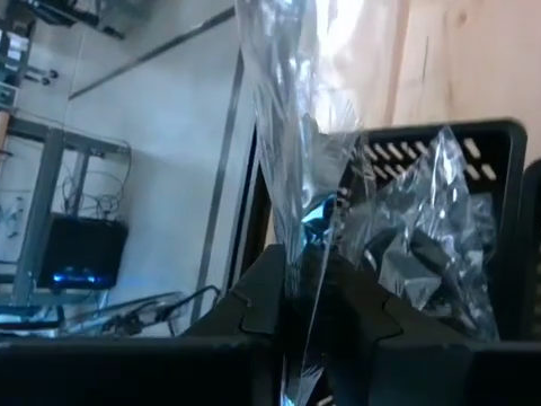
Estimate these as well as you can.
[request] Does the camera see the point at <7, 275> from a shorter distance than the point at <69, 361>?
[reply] nope
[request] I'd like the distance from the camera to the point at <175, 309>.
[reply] I'd say 5.1 ft.
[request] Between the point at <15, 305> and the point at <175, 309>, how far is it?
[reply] Around 5.4 ft.
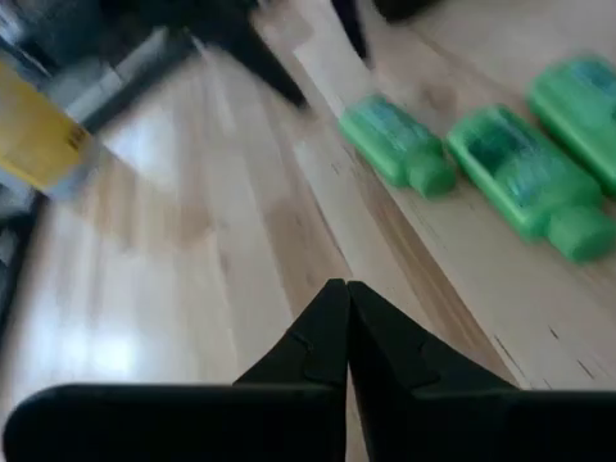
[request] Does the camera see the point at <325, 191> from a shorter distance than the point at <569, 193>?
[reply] nope
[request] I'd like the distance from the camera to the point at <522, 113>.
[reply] I'd say 0.8 ft.
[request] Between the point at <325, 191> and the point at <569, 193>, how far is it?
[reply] Around 0.5 ft.
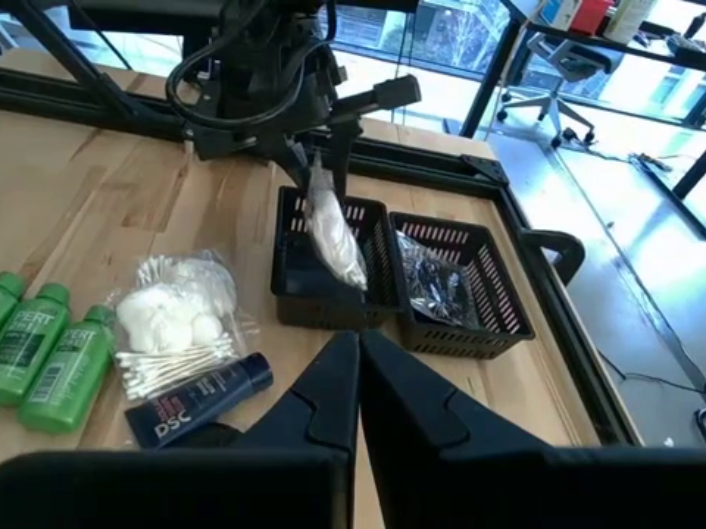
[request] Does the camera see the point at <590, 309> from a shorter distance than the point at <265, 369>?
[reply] nope
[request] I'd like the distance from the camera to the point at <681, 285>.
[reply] I'd say 7.5 ft.
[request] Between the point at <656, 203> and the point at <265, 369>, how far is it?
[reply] Around 10.5 ft.
